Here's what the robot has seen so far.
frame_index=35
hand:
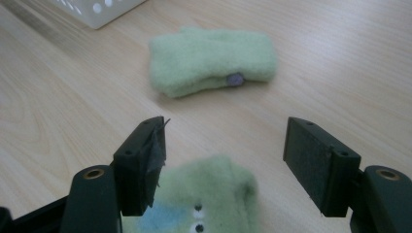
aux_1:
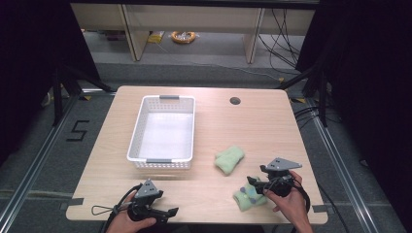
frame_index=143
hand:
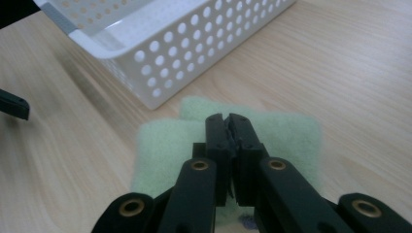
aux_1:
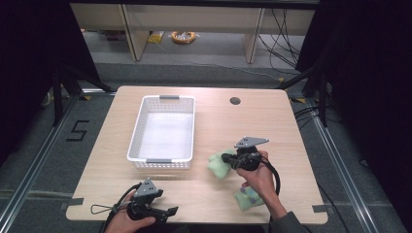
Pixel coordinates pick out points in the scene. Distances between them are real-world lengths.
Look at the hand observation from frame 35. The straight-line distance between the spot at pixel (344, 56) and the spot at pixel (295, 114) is 9 centimetres.
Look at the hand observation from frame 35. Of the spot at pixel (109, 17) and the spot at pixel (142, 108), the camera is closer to the spot at pixel (142, 108).
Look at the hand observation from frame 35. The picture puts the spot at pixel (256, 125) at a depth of 17 centimetres.
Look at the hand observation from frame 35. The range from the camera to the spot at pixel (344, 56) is 21 centimetres.
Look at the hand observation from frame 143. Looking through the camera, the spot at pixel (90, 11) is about 30 centimetres away.
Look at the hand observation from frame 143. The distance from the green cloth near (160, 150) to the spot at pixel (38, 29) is 35 centimetres.
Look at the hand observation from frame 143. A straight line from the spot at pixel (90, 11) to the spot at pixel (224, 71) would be 22 centimetres long.
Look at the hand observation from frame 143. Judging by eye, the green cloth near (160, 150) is 18 centimetres from the camera.
